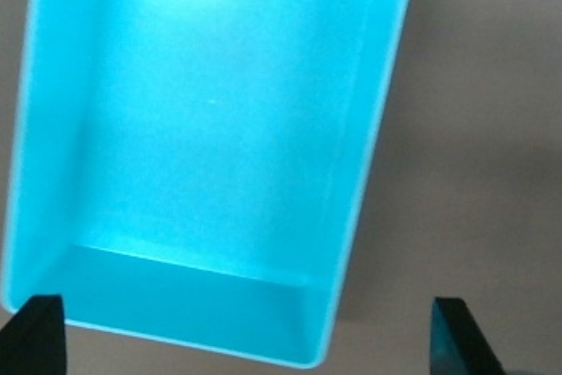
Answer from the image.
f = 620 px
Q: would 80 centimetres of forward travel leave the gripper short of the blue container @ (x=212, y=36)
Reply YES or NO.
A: NO
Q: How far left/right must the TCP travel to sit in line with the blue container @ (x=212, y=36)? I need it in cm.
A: For the blue container @ (x=212, y=36): 5.2 centimetres to the left.
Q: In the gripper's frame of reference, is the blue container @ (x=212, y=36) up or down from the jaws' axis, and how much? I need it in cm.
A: Moving 8.2 centimetres up aligns it.
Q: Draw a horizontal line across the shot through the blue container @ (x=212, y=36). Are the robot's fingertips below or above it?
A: In the shot, the robot's fingertips are below the blue container @ (x=212, y=36).
